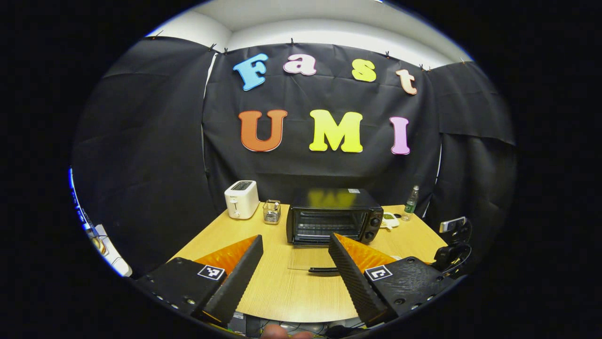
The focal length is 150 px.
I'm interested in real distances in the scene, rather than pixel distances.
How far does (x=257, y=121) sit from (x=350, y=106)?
58.5 centimetres

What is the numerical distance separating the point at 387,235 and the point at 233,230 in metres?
0.659

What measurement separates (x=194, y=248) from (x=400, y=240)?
0.813m

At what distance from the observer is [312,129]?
2.809ft

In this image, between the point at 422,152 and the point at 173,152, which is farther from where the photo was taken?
the point at 422,152

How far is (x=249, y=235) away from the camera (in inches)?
21.24

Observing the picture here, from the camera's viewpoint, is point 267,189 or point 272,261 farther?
point 267,189

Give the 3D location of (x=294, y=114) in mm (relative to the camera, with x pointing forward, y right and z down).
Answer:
(846, -42, -403)

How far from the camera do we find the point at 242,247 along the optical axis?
0.107 metres

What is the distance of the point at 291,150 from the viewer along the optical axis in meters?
0.882

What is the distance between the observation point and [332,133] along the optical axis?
0.853 metres

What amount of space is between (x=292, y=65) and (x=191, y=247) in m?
1.256

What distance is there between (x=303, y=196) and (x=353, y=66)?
1024 millimetres

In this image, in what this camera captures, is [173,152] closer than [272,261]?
No

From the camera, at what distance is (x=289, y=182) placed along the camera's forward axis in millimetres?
911

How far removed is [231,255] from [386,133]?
1.006 metres

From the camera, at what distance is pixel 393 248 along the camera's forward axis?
1.406 ft

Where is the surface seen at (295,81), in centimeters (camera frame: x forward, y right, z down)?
(79.9, -4.1, -67.3)

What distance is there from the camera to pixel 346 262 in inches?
3.57

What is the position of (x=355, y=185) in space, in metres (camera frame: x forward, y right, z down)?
(0.888, 0.336, 0.083)

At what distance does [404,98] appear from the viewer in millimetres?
748

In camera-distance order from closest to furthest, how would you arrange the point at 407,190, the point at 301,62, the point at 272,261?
the point at 272,261, the point at 301,62, the point at 407,190

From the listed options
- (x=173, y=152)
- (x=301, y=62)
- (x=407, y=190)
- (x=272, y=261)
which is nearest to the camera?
(x=272, y=261)
